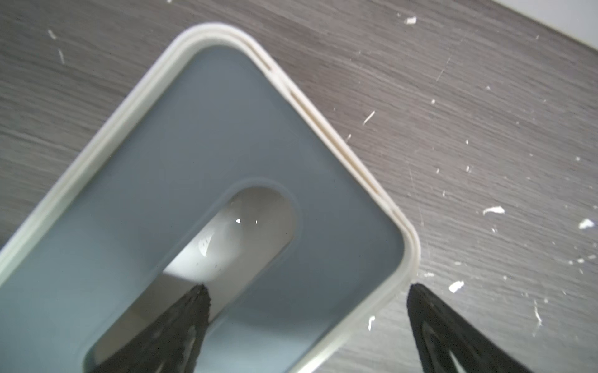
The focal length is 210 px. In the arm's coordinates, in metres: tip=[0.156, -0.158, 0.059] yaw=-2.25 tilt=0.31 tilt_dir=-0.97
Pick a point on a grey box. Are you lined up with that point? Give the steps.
Grey box: at (211, 145)
Spot straight below the gripper: (298, 245)
Gap right in the picture ≈ -0.032 m
Gap up in the picture ≈ 0.065 m
Picture right, in the arm's axes = (cos(yaw), sin(yaw)) = (cos(-2.25), sin(-2.25)) = (-0.628, -0.778)
Picture up, in the arm's axes = (-sin(yaw), cos(yaw)) = (0.778, -0.628)
Move = gap right × picture right + gap up × picture up = -0.032 × (-0.628, -0.778) + 0.065 × (0.778, -0.628) = (0.071, -0.016) m
Target = tip + move = (0.156, -0.158) + (0.071, -0.016) = (0.227, -0.174) m
Length of the move = √(0.071² + (-0.016)²) = 0.073 m
Lined up (within 0.02 m)? 0.073 ≥ 0.02, so no
